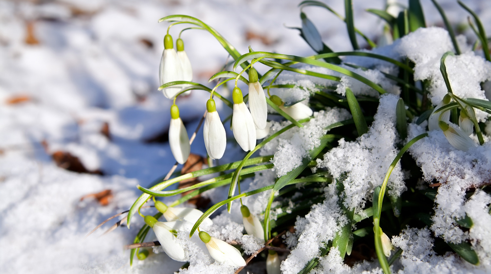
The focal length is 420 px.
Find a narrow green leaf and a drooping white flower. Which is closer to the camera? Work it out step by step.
Narrow green leaf: pixel (356, 113), depth ≈ 17.7 cm
Drooping white flower: pixel (242, 122), depth ≈ 15.6 cm
Comparison: 15.6 < 17.7
Closer: drooping white flower
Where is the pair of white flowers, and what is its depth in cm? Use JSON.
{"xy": [174, 66], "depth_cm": 18.4}
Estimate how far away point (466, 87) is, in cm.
18.7
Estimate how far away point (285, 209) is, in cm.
19.4
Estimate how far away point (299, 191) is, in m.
0.203
